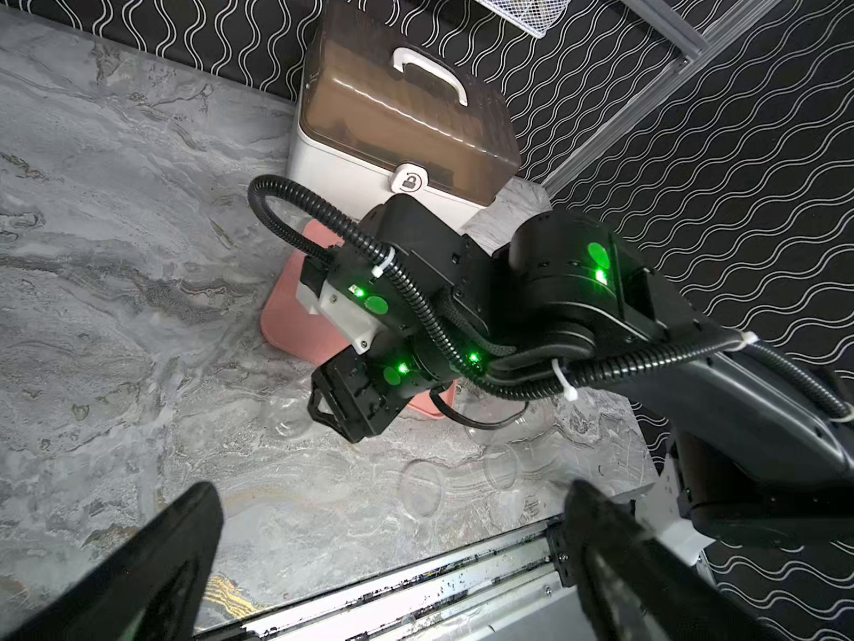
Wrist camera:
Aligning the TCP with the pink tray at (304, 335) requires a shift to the left.
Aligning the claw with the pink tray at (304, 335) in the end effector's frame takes 12.2 cm left and 16.6 cm down.
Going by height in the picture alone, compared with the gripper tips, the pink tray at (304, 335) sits higher.
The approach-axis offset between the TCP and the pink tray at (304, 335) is 35.3 cm.
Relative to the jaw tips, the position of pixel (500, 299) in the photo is higher.
